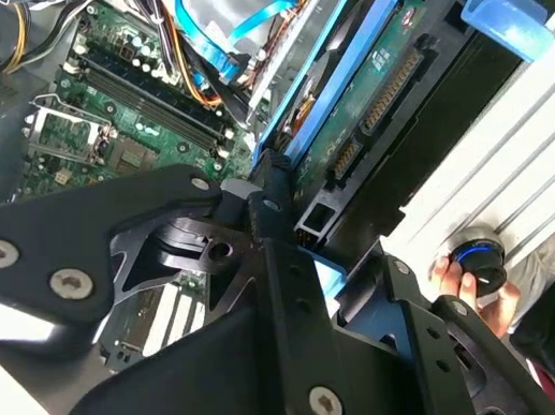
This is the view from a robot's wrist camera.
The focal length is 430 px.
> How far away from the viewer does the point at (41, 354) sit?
about 6.3cm
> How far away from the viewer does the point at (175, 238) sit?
about 10.8cm
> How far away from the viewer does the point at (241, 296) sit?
about 9.6cm
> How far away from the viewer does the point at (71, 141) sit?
about 41.4cm
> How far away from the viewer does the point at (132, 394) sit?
about 5.9cm
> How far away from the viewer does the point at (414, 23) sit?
about 10.9cm
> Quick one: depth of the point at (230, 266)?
about 11.1cm
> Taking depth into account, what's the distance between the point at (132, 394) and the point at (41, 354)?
about 1.6cm
